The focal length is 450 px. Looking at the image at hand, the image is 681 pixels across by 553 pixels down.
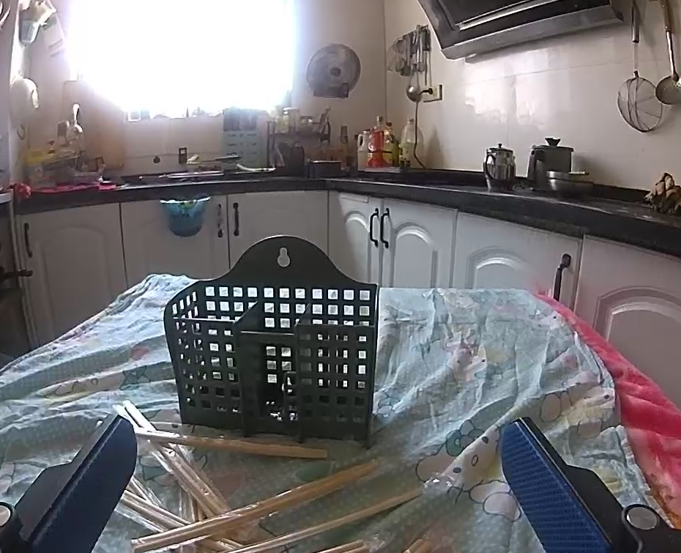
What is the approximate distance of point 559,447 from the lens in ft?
1.10

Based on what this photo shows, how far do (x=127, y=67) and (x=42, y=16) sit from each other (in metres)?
0.54

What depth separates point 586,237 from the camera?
716 mm

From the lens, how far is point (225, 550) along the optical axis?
0.23 m

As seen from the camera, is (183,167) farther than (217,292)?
Yes

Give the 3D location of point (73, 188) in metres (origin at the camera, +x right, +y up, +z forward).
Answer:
(-0.975, 0.335, 1.426)

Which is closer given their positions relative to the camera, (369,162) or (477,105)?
(477,105)

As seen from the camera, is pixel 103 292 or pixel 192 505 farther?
pixel 103 292

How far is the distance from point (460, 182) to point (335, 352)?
47.34 inches

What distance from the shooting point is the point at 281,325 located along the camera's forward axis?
0.42 meters

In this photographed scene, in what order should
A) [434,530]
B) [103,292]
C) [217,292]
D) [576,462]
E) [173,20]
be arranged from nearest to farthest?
[434,530] → [576,462] → [217,292] → [103,292] → [173,20]

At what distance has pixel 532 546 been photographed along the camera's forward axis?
0.23m

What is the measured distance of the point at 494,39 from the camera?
57.29 inches

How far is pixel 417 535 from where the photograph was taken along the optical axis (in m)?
0.25

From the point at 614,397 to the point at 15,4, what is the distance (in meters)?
2.32

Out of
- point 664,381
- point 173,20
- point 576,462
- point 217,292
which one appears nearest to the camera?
point 576,462

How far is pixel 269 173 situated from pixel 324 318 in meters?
1.71

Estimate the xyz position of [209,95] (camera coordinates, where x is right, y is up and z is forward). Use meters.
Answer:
(-0.654, 0.922, 2.081)

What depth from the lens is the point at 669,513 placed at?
0.24 metres

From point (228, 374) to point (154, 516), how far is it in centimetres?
14.0

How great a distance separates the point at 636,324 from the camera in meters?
0.62

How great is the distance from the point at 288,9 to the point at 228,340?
90.26 inches

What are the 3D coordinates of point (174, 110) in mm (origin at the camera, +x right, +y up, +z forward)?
(-815, 833, 2029)
